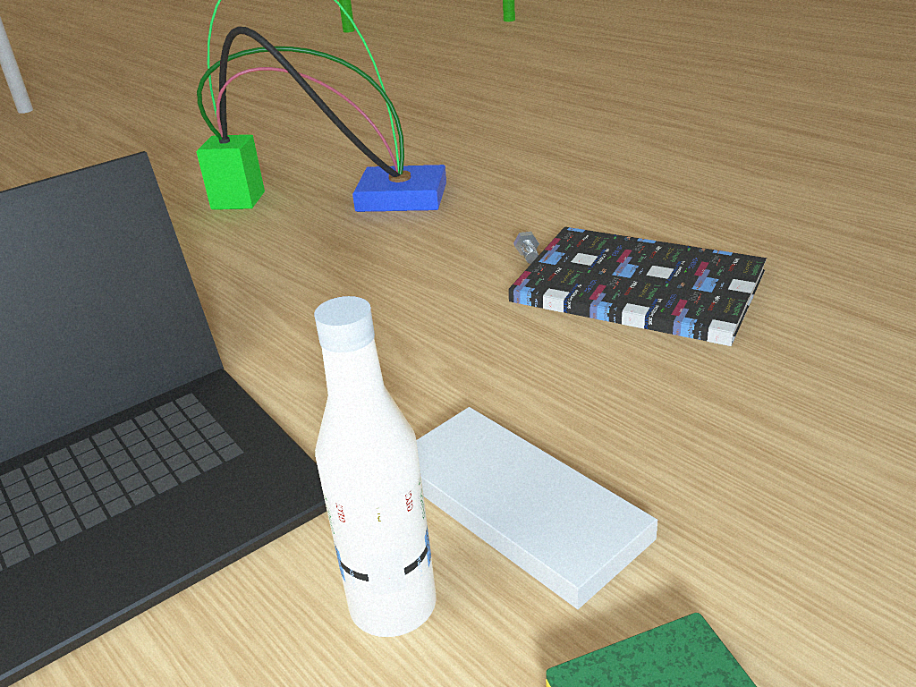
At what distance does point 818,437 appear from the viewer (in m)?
0.678

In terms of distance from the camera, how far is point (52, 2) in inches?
102.58

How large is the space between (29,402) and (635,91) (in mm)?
1112

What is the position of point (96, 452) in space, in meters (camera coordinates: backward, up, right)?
(-0.709, -0.092, -0.306)

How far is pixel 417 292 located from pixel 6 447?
42.5cm

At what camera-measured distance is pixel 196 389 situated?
2.550 ft

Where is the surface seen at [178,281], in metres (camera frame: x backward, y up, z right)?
(-0.765, 0.057, -0.255)

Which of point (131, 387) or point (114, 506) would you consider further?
point (131, 387)

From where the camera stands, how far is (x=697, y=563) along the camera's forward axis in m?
0.580

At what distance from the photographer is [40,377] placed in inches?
28.09

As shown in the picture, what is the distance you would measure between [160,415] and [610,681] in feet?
1.518

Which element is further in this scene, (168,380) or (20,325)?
(168,380)

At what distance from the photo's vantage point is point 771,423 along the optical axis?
697 mm

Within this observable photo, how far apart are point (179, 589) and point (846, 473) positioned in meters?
0.501

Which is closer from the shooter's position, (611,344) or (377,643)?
(377,643)

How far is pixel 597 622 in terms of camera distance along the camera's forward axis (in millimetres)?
545

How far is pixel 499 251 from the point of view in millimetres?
990
